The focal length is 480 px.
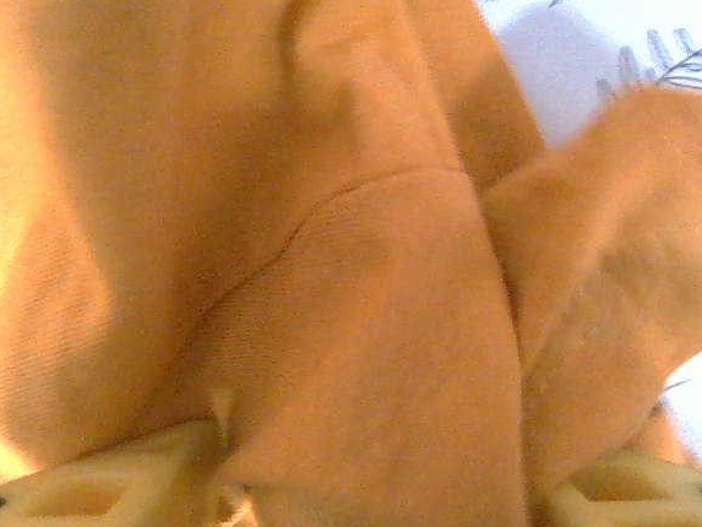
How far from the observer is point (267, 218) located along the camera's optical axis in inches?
3.12

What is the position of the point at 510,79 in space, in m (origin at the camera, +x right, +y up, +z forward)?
(0.026, 0.030, 0.077)

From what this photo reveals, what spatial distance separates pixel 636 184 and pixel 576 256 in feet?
0.053

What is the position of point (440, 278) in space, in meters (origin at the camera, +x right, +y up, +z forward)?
(0.014, -0.002, 0.073)

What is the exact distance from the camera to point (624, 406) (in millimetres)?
75

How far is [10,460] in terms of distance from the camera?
7.5 cm

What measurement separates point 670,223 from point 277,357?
0.220 feet

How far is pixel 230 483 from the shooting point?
0.236 feet

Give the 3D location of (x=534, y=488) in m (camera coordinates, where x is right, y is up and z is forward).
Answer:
(0.025, -0.031, 0.065)

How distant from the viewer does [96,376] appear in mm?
74

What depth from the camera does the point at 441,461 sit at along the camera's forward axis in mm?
67

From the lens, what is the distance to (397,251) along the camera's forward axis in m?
0.073

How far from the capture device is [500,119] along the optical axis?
0.079 metres

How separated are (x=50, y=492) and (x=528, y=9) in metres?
0.100

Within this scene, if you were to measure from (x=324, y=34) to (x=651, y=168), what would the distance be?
57 mm

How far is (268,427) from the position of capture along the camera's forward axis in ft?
0.234

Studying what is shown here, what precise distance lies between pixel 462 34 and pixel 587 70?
0.070 feet

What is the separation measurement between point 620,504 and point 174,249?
7.3 centimetres
